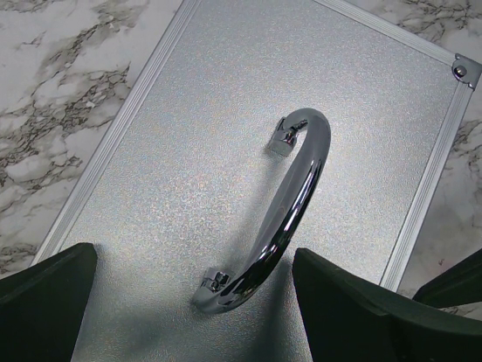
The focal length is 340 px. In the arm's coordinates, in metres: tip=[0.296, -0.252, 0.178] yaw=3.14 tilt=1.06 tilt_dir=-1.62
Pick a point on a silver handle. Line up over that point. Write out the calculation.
Silver handle: pixel (221, 293)
Going straight down, the gripper lands at: (189, 257)
Gap right in the picture ~ 0.011 m
Gap up in the picture ~ -0.014 m
Picture right, in the arm's axes = (cos(yaw), sin(yaw)) = (cos(3.14), sin(3.14)) = (-1.000, 0.002)
Picture up, in the arm's axes = (-sin(yaw), cos(yaw)) = (-0.002, -1.000)
Move = gap right * picture right + gap up * picture up = 0.011 * (-1.000, 0.002) + (-0.014) * (-0.002, -1.000) = (-0.011, 0.014) m
Goal = tip + move = (0.296, -0.252) + (-0.011, 0.014) = (0.285, -0.238) m
Distance to move = sqrt((-0.011)**2 + 0.014**2) = 0.018 m
Lined up before the move (within 0.02 m)? 0.018 < 0.02, so yes
